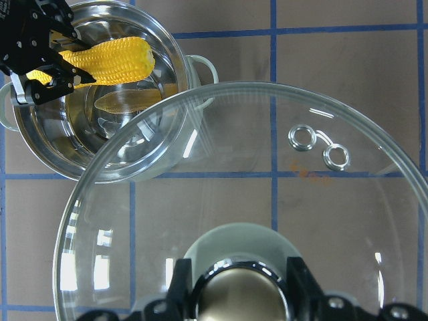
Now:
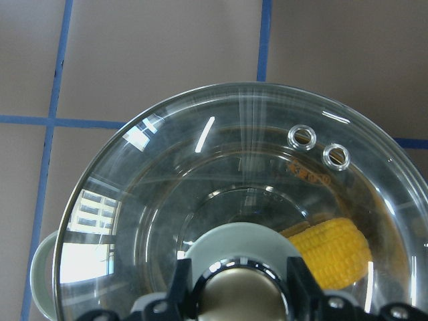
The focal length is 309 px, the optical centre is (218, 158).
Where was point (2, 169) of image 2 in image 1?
out of view
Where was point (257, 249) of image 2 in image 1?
moved
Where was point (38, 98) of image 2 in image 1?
out of view
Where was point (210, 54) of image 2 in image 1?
out of view
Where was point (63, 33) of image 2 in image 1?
out of view
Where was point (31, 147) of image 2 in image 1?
out of view
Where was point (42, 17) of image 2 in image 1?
out of view
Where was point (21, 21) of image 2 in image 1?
out of view
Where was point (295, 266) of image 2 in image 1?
on the gripper
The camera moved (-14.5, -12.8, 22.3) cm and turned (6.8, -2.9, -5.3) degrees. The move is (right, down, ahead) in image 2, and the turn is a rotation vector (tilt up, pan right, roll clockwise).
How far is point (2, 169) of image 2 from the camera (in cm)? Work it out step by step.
Match in image 1: out of view, so can't triangulate
Depth by eye: about 36.9 cm
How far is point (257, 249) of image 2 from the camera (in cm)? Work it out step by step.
Match in image 1: it moved, so can't triangulate
Depth by eye: about 15.6 cm
